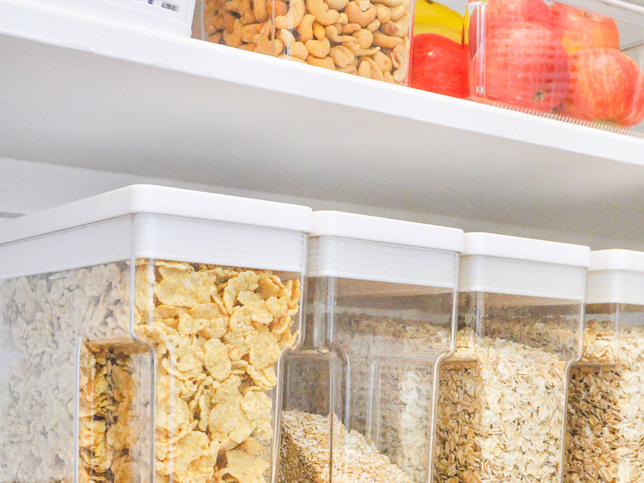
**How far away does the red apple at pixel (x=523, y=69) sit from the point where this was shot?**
About 106.5 centimetres

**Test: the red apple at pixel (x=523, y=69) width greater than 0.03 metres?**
Yes

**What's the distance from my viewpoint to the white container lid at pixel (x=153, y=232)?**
About 85.1 centimetres

